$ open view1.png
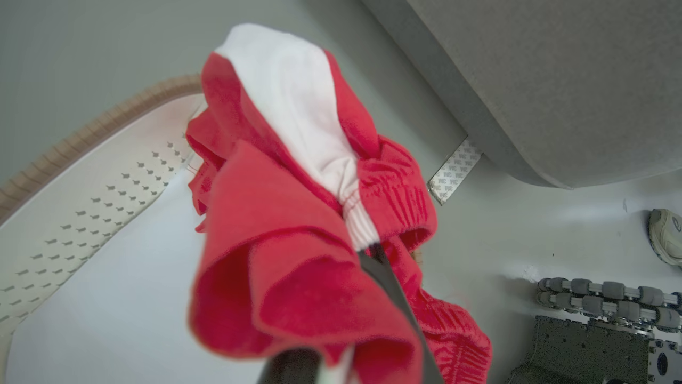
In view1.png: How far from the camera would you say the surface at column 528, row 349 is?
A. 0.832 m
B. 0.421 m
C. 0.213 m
B
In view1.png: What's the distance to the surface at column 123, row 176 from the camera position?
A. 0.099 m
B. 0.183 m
B
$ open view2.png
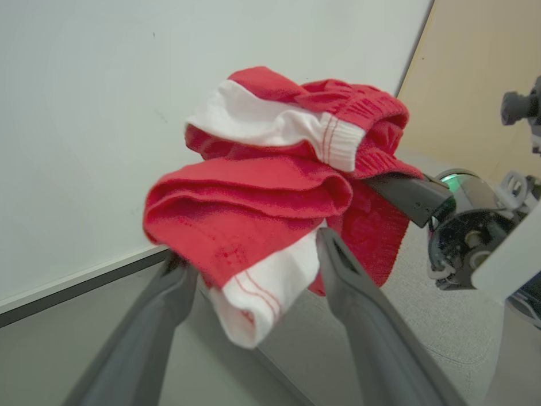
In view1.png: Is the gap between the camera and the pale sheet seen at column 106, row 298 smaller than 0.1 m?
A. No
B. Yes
A
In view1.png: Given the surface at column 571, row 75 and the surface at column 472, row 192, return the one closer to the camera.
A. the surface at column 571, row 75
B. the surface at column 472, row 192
A
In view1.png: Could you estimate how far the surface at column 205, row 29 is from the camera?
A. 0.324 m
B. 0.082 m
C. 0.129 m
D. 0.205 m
A
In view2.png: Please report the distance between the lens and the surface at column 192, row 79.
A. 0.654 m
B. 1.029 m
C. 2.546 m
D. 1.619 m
A
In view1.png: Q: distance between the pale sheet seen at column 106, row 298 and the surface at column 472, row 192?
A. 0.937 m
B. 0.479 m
B
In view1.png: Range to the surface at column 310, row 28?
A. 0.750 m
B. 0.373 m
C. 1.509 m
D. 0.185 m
B
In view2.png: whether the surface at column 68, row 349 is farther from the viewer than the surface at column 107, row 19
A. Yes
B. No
A
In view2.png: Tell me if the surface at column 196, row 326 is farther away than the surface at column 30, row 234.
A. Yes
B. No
A
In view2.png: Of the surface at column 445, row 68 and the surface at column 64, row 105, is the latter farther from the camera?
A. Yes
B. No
B
